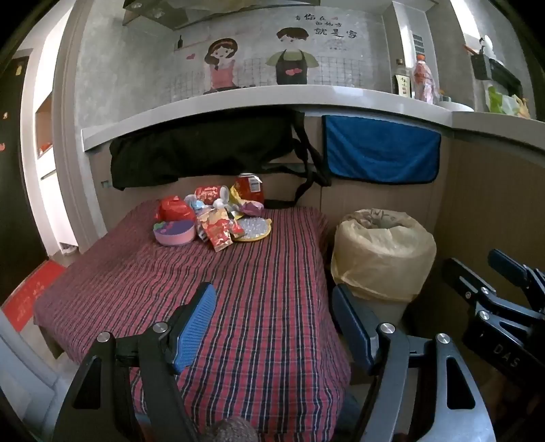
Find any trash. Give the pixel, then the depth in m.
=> x=211, y=217, 0.420 metres
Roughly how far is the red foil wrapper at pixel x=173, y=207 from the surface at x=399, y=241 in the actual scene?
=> I get 0.495 metres.
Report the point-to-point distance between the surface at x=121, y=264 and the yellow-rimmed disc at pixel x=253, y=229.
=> Close to 0.304 metres.
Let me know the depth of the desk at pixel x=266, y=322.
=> About 0.248 metres from the camera.
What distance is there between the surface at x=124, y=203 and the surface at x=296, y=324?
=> The distance is about 0.794 metres.
